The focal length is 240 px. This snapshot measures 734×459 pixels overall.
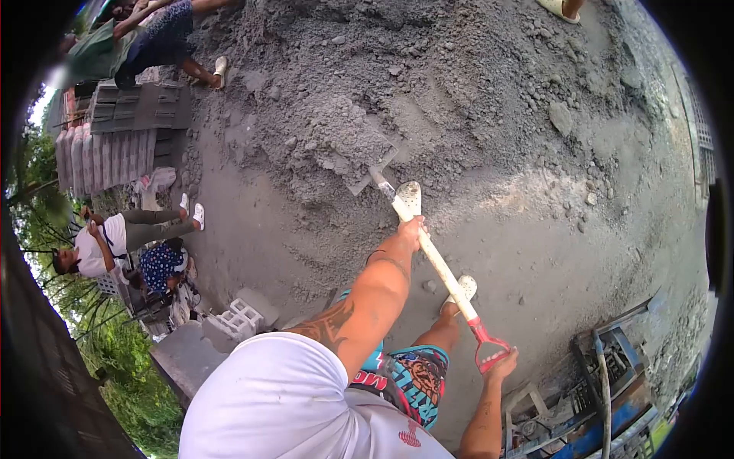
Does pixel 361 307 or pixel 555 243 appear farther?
pixel 555 243

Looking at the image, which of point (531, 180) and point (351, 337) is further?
point (531, 180)

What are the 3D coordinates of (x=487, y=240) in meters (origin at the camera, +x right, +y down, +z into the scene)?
(0.628, 0.015, 1.095)

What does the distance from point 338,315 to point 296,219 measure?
4.048 ft

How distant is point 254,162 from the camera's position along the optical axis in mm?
1402

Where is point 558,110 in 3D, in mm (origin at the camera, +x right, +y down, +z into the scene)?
(817, -537, 628)

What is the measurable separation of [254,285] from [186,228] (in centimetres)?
79.3

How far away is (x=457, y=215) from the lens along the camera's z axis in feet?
3.59

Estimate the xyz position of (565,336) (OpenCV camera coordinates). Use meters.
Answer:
(1.373, 0.675, 1.062)

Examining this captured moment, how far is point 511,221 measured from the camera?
1020 millimetres

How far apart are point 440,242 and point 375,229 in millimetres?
347

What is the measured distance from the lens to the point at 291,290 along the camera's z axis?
5.357ft

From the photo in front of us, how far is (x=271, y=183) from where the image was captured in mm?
1419

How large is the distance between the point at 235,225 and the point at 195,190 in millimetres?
676

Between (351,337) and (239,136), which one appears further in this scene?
(239,136)

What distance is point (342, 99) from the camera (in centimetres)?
70.3

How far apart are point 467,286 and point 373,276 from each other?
36.37 inches

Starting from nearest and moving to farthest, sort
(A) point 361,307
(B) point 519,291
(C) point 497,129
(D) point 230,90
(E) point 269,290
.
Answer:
(A) point 361,307
(C) point 497,129
(B) point 519,291
(D) point 230,90
(E) point 269,290

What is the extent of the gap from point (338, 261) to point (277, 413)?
3.975ft

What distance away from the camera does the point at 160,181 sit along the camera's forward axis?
1721 mm

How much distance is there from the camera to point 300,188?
1136mm

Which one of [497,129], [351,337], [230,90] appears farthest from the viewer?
[230,90]

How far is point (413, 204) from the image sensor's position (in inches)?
42.05
